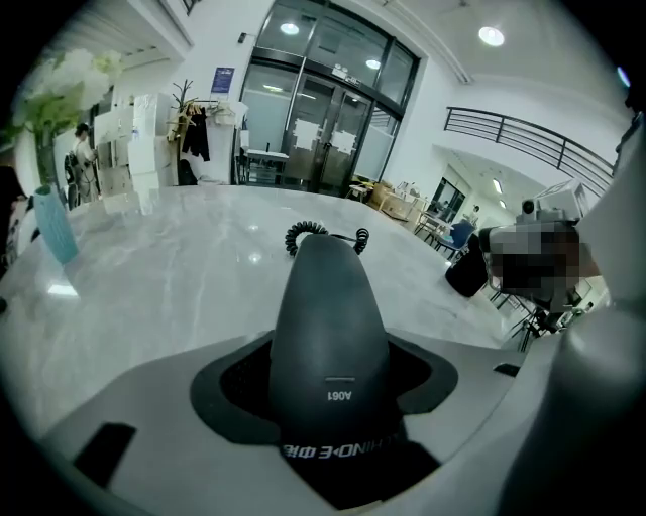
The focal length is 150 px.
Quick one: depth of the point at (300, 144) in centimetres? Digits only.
255.7
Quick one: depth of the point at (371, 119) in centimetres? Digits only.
266.7
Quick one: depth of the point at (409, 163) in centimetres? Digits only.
328.8
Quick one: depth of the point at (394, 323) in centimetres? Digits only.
15.7
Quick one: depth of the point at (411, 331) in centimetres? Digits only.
15.1
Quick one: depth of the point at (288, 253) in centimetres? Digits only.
21.4
